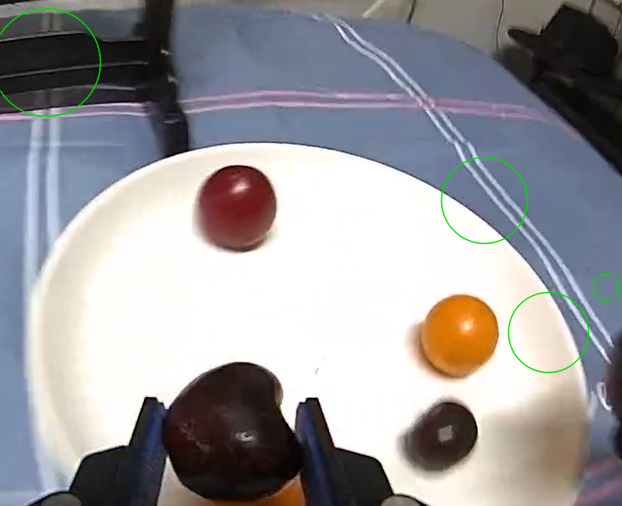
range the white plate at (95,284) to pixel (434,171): 25 centimeters
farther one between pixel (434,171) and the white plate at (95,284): pixel (434,171)
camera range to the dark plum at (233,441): 10 centimeters
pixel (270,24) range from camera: 50 centimeters
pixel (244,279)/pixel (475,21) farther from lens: pixel (475,21)
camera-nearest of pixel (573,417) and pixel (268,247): pixel (573,417)
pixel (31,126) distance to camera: 32 centimeters
